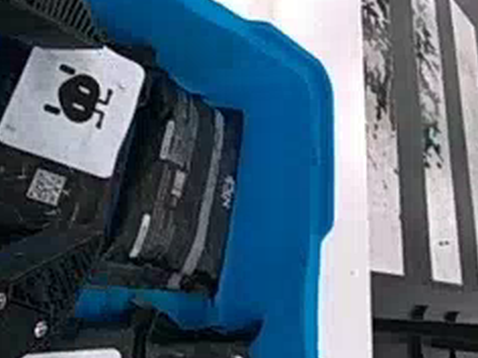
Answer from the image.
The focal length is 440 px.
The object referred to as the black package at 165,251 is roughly 5 inches long.
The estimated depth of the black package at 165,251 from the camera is 10 inches.
